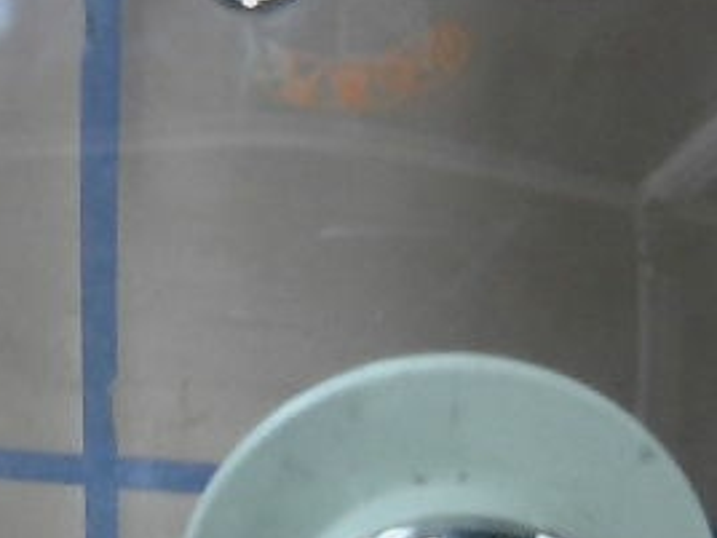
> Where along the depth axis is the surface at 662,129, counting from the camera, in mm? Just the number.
350
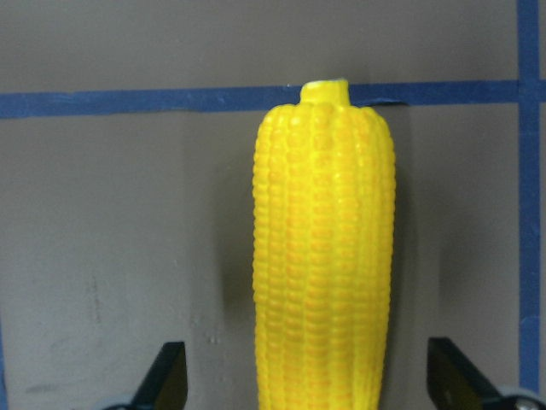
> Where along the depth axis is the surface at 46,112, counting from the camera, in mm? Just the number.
161
